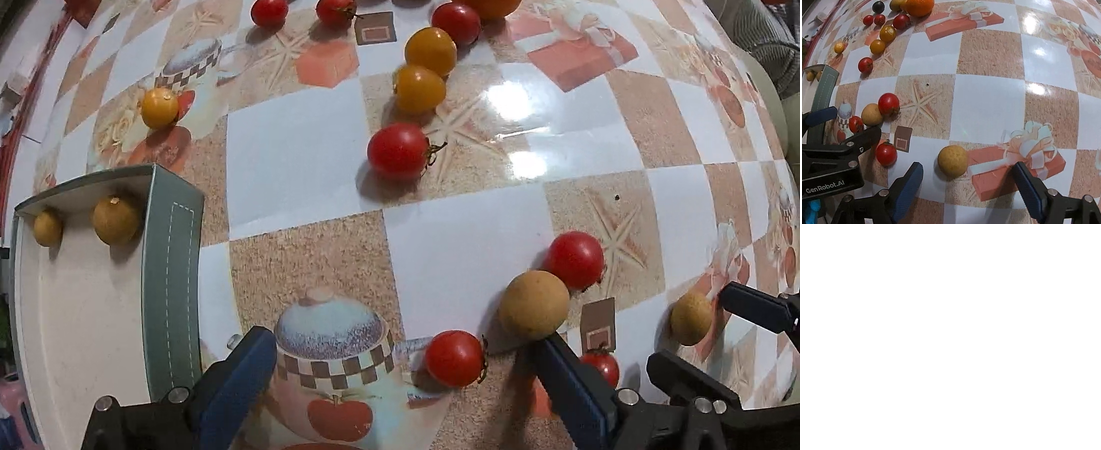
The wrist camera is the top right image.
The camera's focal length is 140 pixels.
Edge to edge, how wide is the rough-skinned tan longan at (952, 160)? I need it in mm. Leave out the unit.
25
